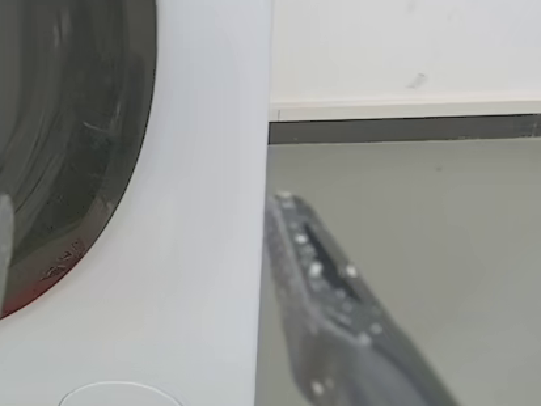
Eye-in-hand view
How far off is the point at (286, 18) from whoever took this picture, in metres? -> approximately 1.022m
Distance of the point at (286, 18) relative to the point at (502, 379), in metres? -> approximately 0.585m
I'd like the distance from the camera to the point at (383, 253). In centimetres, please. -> approximately 91.0cm
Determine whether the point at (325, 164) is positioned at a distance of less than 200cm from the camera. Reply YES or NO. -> YES
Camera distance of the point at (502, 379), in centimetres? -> approximately 75.1cm
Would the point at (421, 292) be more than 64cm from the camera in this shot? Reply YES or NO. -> YES
